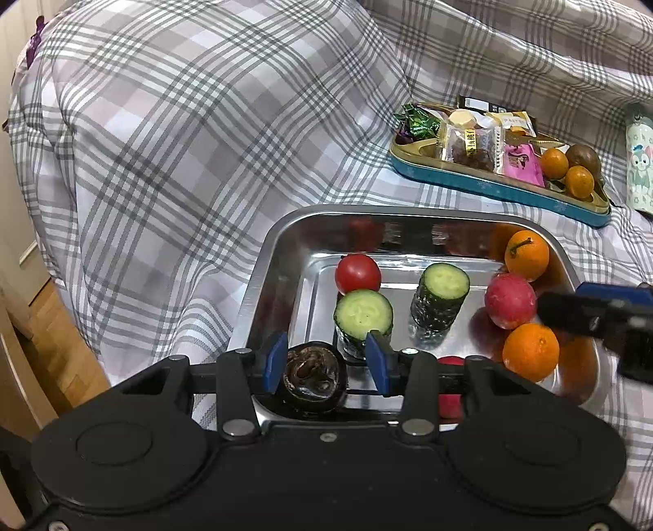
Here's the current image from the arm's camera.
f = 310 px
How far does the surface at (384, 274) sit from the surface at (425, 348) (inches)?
approx 2.8 in
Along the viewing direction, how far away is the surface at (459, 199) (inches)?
That's 12.1 in.
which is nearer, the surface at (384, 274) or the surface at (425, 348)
The surface at (425, 348) is closest.
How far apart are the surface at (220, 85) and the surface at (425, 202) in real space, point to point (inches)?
It's about 9.2 in.
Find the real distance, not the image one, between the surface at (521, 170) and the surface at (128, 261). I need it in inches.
I'd say 15.9 in.
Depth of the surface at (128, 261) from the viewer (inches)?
Close to 7.8 in.
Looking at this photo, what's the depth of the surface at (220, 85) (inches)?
Looks like 8.7 in.
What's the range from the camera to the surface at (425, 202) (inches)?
Roughly 12.1 in.
